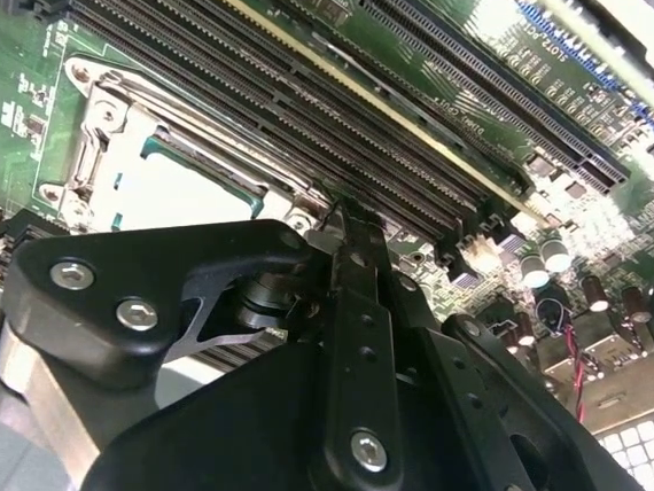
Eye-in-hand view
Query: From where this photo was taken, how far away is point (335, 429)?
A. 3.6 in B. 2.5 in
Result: B. 2.5 in
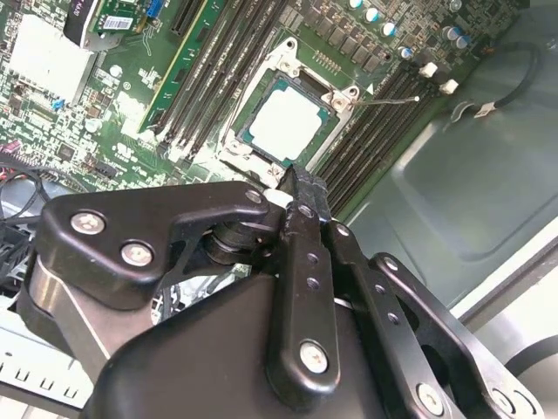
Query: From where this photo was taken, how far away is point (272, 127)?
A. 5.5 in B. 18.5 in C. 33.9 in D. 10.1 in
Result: D. 10.1 in
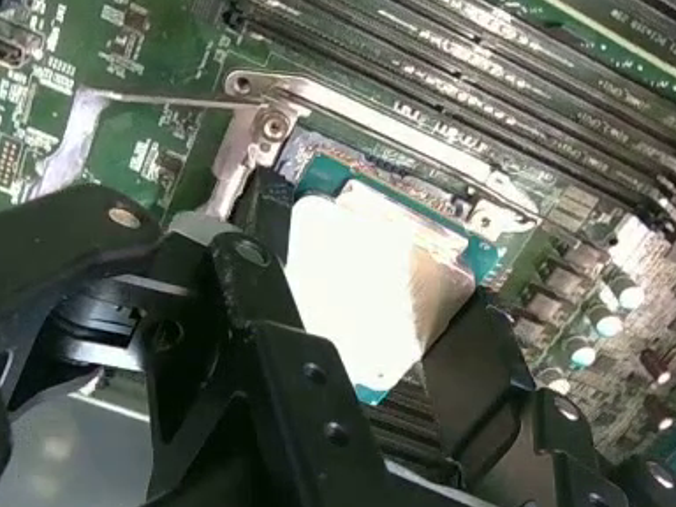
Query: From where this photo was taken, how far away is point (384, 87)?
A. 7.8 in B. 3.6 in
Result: A. 7.8 in
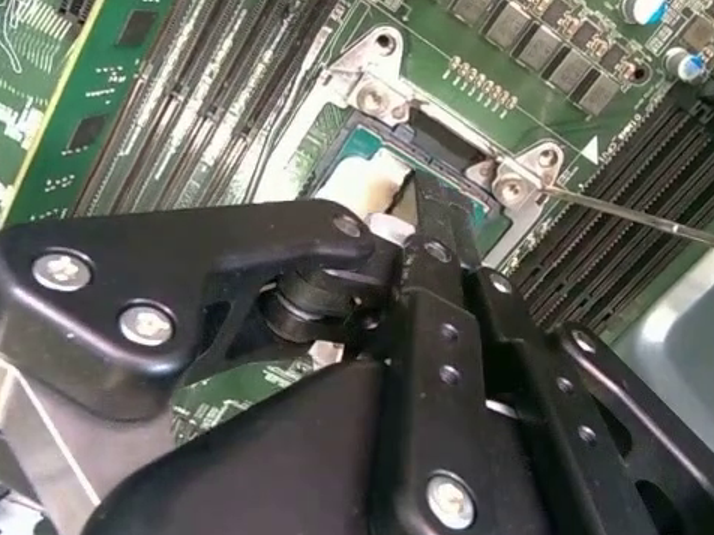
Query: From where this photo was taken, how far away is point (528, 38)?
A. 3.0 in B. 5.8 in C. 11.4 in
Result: B. 5.8 in
